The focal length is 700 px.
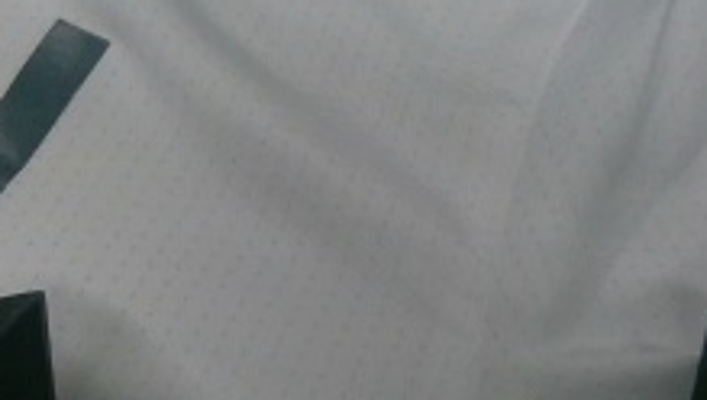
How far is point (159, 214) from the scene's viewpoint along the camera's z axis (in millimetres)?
124

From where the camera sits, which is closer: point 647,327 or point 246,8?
point 647,327

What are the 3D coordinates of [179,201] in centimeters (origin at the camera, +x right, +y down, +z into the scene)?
(-3.2, 0.0, 12.6)

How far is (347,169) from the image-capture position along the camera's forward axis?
0.143 metres

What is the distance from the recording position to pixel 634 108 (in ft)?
0.495

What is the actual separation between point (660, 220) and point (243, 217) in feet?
0.245

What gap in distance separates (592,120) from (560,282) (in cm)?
4.3

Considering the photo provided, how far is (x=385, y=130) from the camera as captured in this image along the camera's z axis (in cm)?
14.6

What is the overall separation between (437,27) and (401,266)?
6.1cm

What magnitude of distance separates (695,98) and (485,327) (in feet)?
0.246

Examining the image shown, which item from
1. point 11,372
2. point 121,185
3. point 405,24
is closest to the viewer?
point 11,372

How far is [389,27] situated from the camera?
15.7cm

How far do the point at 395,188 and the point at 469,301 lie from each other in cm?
3.1

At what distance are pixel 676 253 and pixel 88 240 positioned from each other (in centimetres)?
10.2

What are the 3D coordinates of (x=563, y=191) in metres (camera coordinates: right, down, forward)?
(0.041, -0.001, 0.142)

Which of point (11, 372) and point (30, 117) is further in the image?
point (30, 117)

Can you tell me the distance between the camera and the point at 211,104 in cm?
14.6

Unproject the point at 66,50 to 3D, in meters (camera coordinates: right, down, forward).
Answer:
(-0.062, -0.032, 0.150)

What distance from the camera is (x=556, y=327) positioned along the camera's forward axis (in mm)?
116

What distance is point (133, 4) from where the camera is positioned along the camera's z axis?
153 millimetres

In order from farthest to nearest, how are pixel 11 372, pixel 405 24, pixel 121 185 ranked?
pixel 405 24
pixel 121 185
pixel 11 372

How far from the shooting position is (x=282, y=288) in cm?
11.9

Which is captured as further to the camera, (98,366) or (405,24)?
(405,24)
